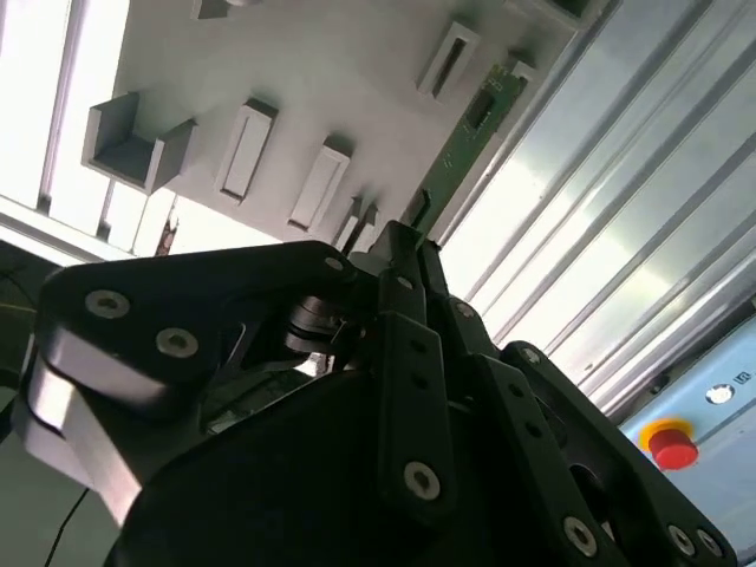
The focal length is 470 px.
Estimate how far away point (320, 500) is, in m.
0.064
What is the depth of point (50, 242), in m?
0.322
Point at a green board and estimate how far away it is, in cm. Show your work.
Location: (502, 88)
Opposite edges: (413, 227), (511, 73)
Size in pixels = √((511 - 413)² + (227 - 73)²) = 183 px
Real size ≈ 6.1 cm
Depth = focal length · real size / size in pixels = 470 · 6.1 / 183 = 15.7 cm
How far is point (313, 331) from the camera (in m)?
0.115
